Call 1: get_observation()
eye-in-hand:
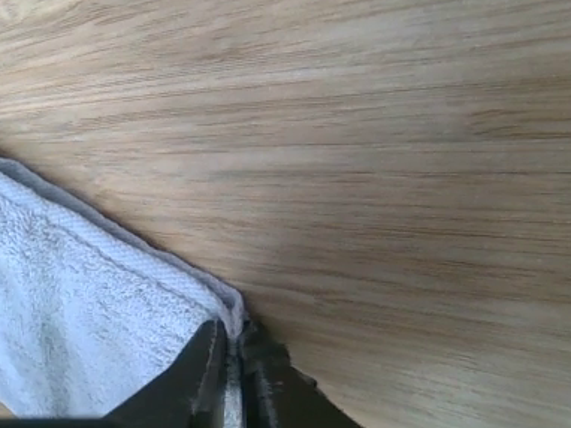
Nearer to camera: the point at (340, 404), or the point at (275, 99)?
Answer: The point at (275, 99).
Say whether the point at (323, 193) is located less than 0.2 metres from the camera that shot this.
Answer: Yes.
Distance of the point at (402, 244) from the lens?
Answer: 0.109 metres.
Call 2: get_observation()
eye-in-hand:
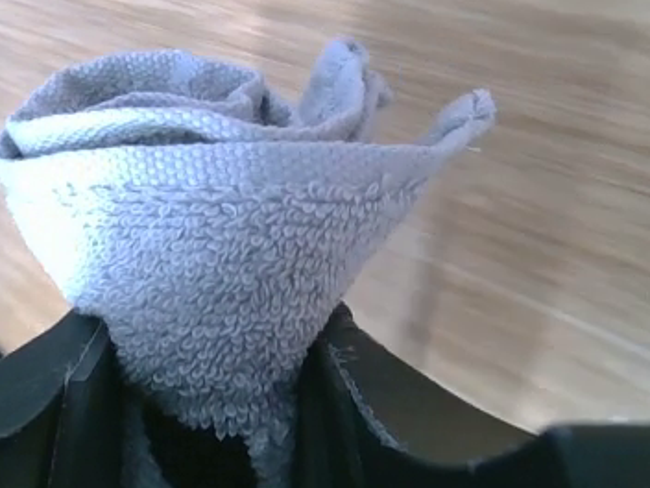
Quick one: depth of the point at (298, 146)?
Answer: 0.091 metres.
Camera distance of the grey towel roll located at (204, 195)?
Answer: 0.091 metres.
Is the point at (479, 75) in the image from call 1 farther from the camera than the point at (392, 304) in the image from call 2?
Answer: No.
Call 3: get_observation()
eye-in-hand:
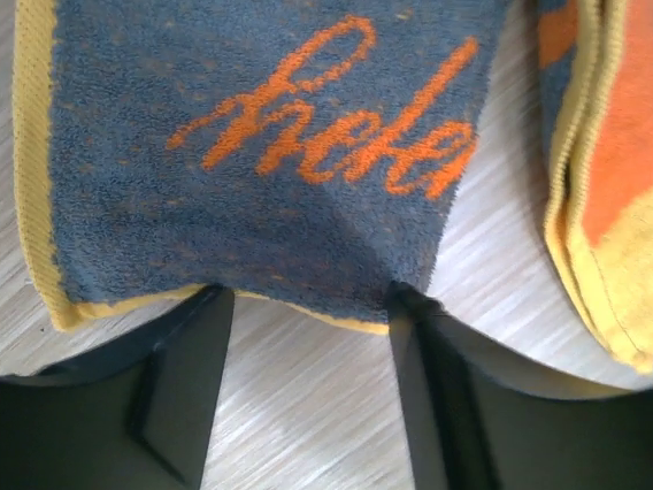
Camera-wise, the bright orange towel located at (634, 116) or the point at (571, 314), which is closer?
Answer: The bright orange towel located at (634, 116).
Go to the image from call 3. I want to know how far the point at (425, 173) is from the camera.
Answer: 0.148 metres.
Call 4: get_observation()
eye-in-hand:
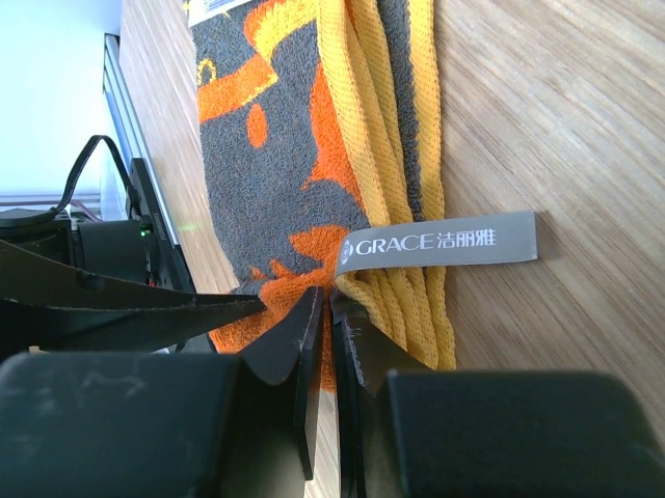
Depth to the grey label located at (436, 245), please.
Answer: 0.109 metres.
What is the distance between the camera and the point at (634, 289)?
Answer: 0.083 metres.
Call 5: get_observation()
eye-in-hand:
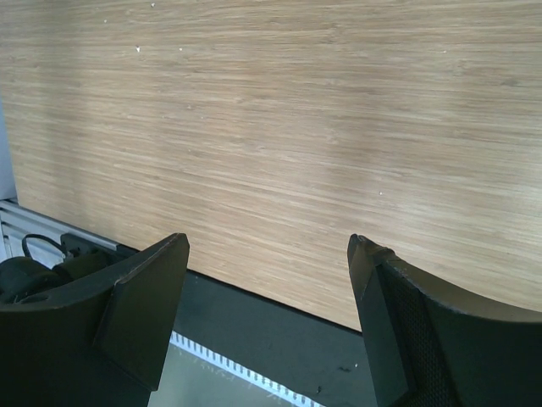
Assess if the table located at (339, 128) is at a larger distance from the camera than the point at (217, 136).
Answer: No.
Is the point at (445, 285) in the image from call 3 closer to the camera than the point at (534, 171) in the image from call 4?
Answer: No.
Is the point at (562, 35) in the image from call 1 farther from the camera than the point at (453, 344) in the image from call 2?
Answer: No.
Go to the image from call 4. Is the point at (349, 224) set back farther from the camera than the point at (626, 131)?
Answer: Yes.
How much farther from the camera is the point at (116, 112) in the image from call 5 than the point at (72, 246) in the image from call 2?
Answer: 0.330 metres.
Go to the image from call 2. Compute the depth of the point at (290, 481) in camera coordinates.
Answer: 0.118 metres.
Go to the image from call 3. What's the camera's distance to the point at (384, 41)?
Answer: 0.134 metres.
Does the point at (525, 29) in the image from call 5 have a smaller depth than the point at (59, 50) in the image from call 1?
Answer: No.
